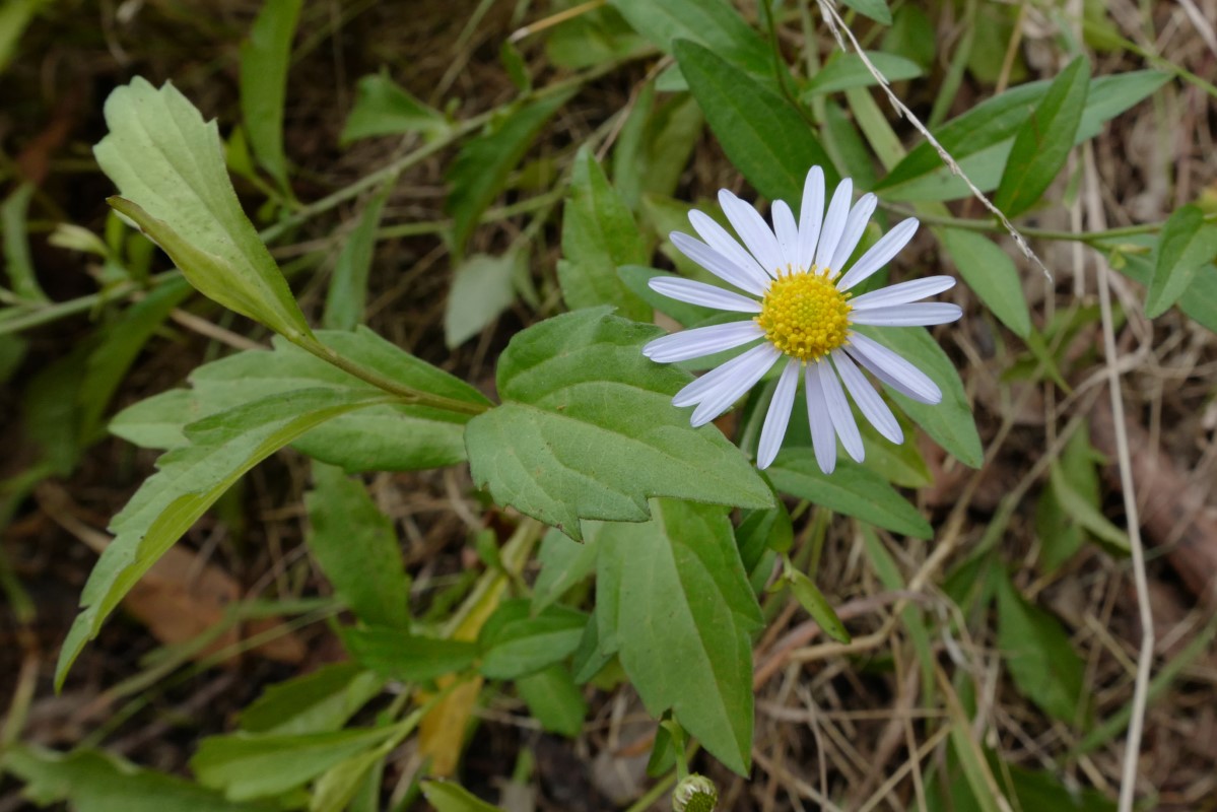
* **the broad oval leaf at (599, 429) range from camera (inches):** 5.5
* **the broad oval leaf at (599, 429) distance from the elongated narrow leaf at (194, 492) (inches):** 1.6
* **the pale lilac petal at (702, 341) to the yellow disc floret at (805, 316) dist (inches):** 0.4
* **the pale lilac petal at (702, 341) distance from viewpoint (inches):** 5.7
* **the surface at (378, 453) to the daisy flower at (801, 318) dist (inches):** 2.0
